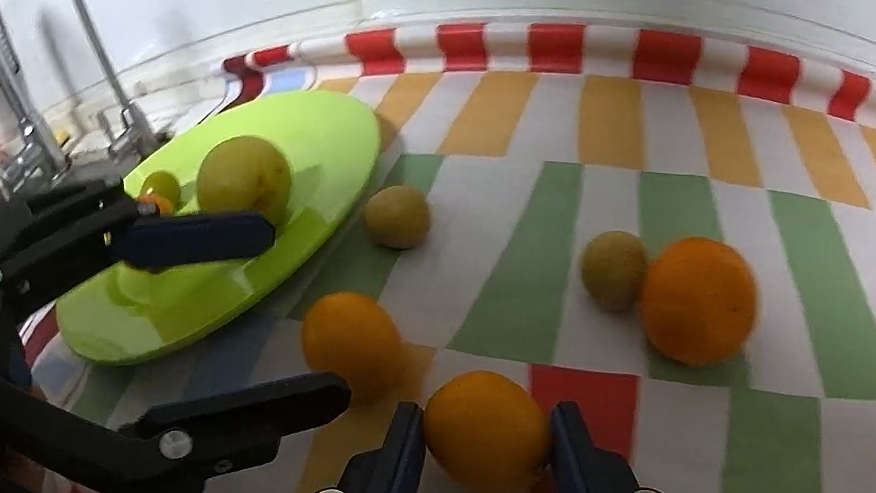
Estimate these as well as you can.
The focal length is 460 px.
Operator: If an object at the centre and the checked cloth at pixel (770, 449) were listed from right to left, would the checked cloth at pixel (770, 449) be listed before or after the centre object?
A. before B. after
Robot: A.
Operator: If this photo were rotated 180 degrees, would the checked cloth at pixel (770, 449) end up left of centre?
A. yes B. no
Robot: A.
